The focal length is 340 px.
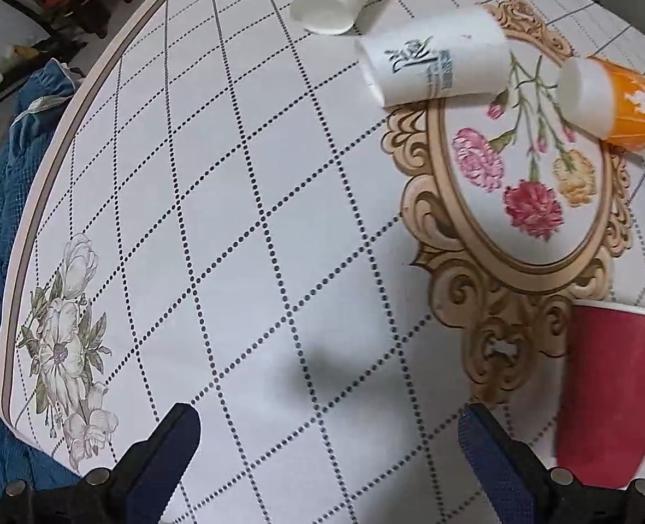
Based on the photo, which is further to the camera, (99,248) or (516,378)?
(99,248)

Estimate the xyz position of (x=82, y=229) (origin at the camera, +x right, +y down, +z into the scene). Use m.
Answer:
(-0.316, -0.055, 0.362)

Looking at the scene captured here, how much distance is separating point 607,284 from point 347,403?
1.149 ft

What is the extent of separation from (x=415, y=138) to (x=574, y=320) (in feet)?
0.901

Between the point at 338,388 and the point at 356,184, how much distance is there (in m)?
0.208

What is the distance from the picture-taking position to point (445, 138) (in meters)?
0.350

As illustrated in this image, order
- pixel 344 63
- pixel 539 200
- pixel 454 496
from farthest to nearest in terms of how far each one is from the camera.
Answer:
1. pixel 344 63
2. pixel 539 200
3. pixel 454 496

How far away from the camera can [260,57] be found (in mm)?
387

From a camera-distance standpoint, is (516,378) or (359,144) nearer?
(516,378)

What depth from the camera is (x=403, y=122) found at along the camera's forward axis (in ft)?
1.166

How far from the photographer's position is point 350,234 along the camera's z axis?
1.099ft

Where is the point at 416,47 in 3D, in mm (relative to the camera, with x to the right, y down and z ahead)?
(89, -214, 271)

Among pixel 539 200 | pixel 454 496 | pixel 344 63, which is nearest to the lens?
pixel 454 496

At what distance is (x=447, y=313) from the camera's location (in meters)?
0.315

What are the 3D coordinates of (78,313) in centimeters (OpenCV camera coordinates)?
(-30.9, 5.3, 34.0)

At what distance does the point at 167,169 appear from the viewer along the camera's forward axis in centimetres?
36.4

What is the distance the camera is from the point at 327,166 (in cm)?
35.1

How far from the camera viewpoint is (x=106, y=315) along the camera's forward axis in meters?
0.337

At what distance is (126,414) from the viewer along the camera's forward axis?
313 mm

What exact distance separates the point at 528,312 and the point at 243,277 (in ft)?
0.991

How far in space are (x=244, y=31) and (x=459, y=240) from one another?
1.357 ft

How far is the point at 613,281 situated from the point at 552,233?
4.47 inches

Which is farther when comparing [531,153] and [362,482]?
[531,153]
